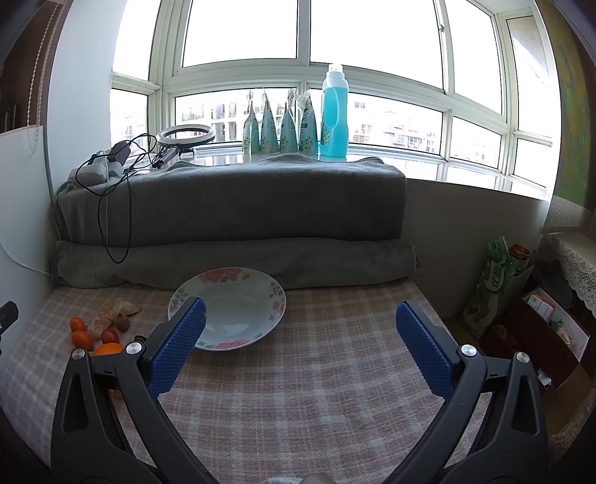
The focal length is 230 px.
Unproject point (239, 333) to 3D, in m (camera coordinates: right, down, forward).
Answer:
(-0.083, 0.135, 0.290)

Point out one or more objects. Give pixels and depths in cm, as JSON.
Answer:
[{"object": "grey folded blanket", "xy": [231, 201], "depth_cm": 37.7}, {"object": "plate", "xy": [276, 294], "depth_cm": 34.1}]

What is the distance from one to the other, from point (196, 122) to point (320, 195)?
38.32 inches

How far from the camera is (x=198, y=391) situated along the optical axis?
20.7 centimetres

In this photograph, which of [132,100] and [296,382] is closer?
[296,382]

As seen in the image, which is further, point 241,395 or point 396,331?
point 396,331

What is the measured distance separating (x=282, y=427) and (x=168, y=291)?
31.3 centimetres

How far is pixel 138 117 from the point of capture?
0.765 m

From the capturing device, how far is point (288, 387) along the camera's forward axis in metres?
0.226

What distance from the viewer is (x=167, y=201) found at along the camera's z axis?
1.181ft

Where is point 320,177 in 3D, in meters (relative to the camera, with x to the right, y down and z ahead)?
(0.035, -0.096, 0.376)

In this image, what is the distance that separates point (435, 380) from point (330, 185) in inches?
13.73

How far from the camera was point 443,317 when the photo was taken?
1.928 feet

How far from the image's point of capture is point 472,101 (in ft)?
3.212

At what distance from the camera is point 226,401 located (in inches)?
7.91

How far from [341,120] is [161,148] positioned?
1.804 ft

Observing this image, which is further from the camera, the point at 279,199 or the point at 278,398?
the point at 279,199

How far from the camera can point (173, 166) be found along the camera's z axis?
15.55 inches
